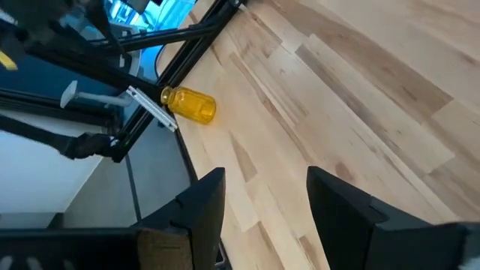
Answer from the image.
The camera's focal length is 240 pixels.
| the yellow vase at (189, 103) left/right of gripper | Left. |
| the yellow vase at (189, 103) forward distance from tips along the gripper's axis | 39cm. |
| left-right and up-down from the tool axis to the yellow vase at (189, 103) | Left 12cm; down 6cm. |
